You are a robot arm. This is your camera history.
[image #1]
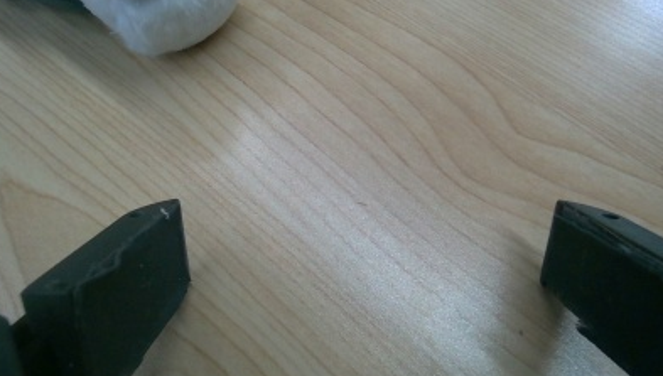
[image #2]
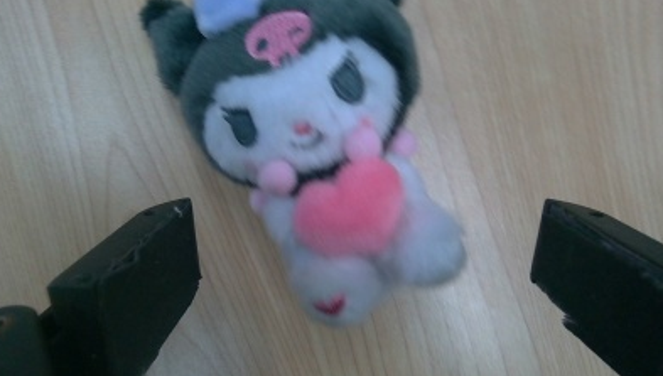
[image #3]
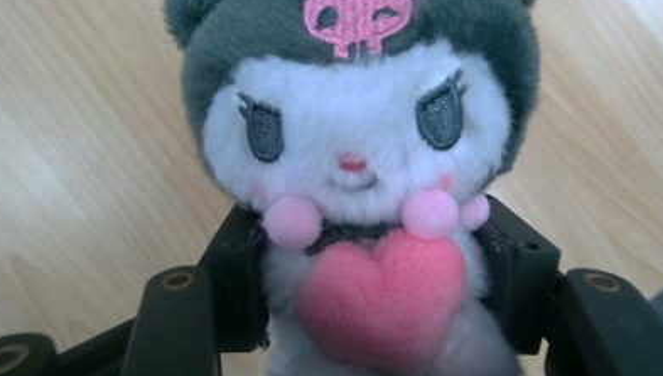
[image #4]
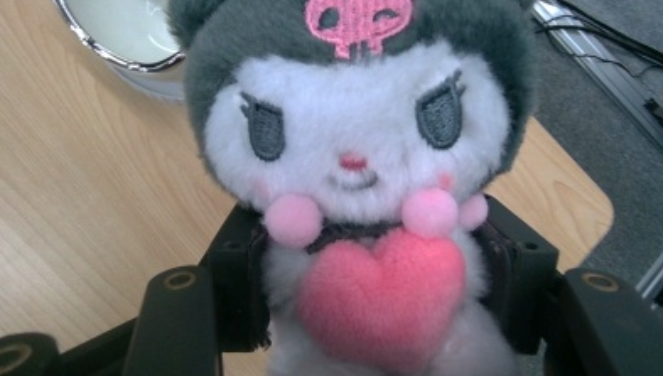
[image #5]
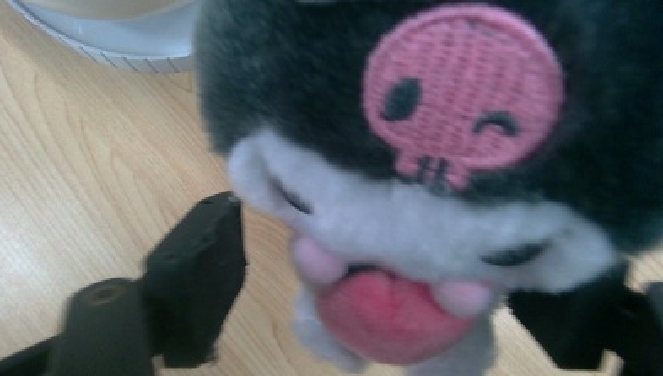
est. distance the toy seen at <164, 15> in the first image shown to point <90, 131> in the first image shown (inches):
1.8
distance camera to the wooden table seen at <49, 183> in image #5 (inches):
7.0
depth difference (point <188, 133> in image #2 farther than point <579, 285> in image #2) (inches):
2.6
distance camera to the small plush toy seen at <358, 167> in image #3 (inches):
2.6
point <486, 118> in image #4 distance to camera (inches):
2.7
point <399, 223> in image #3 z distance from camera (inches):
2.8
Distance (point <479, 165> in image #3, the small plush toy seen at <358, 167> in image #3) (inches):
0.9
